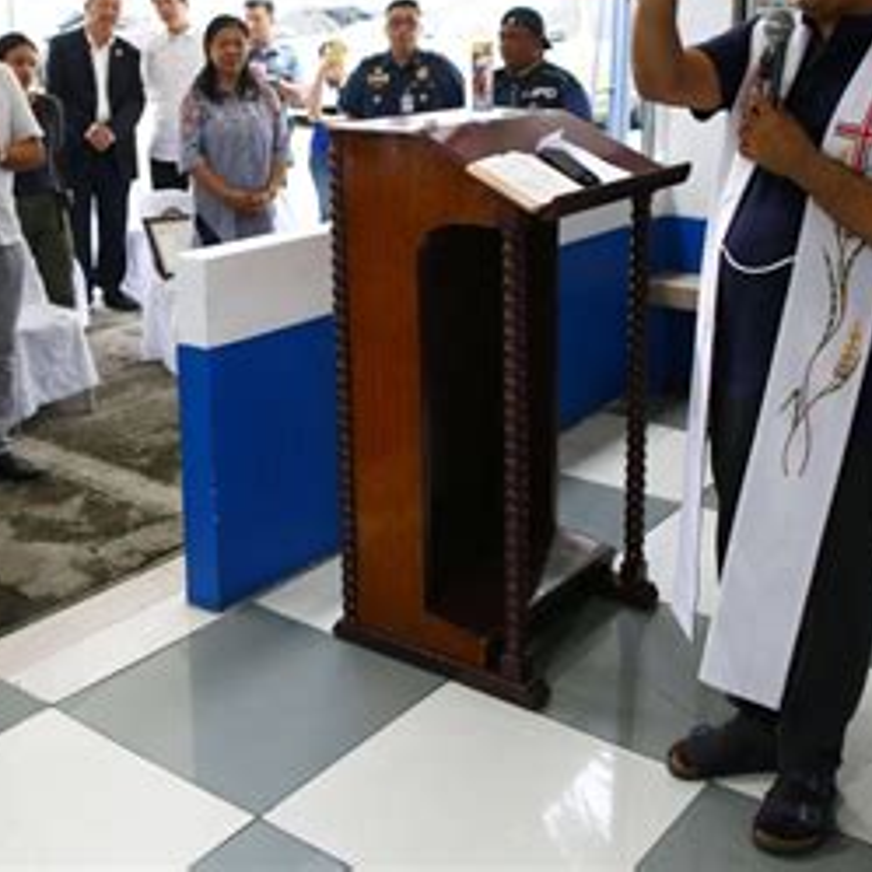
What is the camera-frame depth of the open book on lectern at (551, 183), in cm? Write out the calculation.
Edge pixels: (466, 167), (631, 176)
Actual size across the view ≈ 32.7 cm
Apparent size = √((631 - 466)² + (176 - 167)²) = 165 px
Focal length ≈ 1210 px
Distance from the camera = focal length · actual size / apparent size = 1210 · 32.7 / 165 = 239.8 cm
